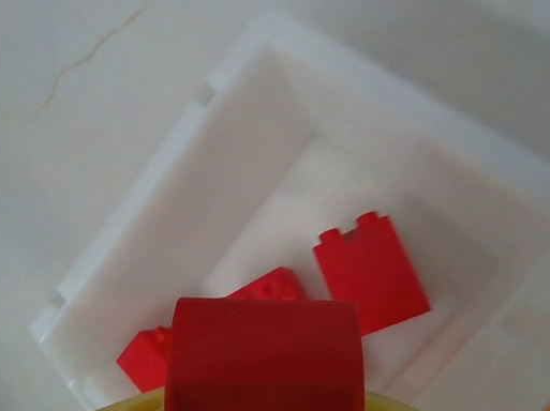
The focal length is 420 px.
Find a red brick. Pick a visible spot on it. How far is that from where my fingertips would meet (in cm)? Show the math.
Where the fingertips would meet: at (262, 407), depth ~ 9.4 cm
Red brick: at (264, 375), depth ~ 6.6 cm
Ahead = object depth - fingertip depth = 6.6 - 9.4 = -2.8 cm
Right of the fingertips ~ 0.0 cm
Down from the fingertips ~ -1.5 cm
Distance = sqrt(ahead**2 + right**2 + down**2) = sqrt((-2.8)**2 + 0.0**2 + (-1.5)**2) = 3.2 cm
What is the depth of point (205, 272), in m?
0.209
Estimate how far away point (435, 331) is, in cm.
17.4
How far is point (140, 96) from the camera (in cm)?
24.2
